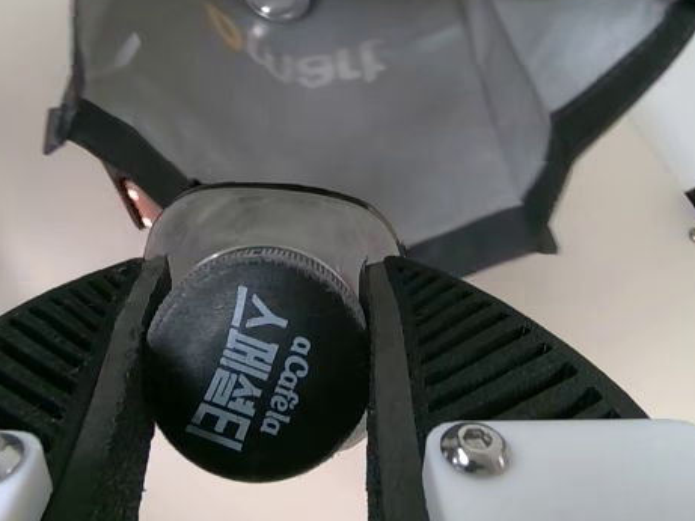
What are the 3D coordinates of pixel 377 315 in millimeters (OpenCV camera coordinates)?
(5, 9, 99)

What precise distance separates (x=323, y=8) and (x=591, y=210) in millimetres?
281

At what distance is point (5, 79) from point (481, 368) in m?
0.45

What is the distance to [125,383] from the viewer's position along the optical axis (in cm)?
8.2

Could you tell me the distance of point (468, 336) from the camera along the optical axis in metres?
0.09

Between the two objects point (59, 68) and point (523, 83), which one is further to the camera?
point (59, 68)

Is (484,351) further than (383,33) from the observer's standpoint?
No

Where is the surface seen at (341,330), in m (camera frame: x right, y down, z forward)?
(-0.001, 0.011, 0.096)

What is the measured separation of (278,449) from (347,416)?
12 mm

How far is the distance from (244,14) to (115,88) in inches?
8.05

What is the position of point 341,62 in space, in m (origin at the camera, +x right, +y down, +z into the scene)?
(-0.005, -0.148, 0.437)

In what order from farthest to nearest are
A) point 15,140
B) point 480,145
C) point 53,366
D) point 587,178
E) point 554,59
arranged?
point 587,178 > point 15,140 > point 480,145 > point 554,59 > point 53,366

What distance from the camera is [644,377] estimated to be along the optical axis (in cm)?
48.8

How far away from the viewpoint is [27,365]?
8.4cm

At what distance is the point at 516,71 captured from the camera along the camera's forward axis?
0.998 ft

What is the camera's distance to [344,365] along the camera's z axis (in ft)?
0.32

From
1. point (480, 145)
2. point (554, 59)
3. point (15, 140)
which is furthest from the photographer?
point (15, 140)

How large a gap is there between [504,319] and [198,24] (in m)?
0.34

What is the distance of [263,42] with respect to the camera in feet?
1.40

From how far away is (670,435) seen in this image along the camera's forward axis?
0.223 ft

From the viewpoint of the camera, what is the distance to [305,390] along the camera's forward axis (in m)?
0.10

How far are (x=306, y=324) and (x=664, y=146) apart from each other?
1.782 ft

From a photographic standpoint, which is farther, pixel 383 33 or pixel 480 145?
pixel 383 33
